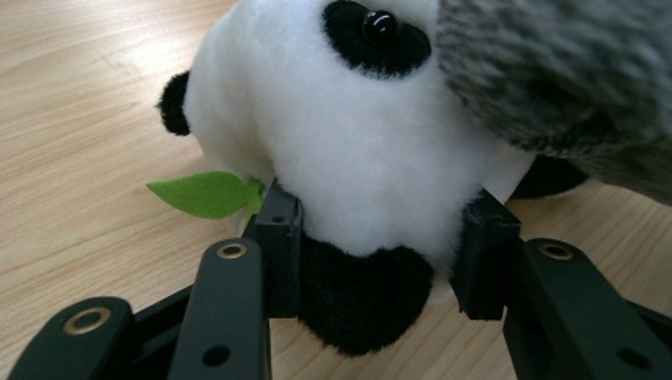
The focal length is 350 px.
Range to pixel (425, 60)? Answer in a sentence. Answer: It's about 0.071m away.
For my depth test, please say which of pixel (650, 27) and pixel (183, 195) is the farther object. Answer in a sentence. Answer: Pixel (183, 195) is further.
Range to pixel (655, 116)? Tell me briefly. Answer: Somewhere near 0.064m.
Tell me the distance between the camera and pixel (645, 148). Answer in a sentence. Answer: It's about 0.073m away.
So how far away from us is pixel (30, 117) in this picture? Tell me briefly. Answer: Somewhere near 0.177m.
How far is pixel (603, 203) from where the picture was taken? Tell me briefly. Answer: Roughly 0.200m.
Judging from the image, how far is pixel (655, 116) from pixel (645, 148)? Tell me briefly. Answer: Best guess: 0.011m.
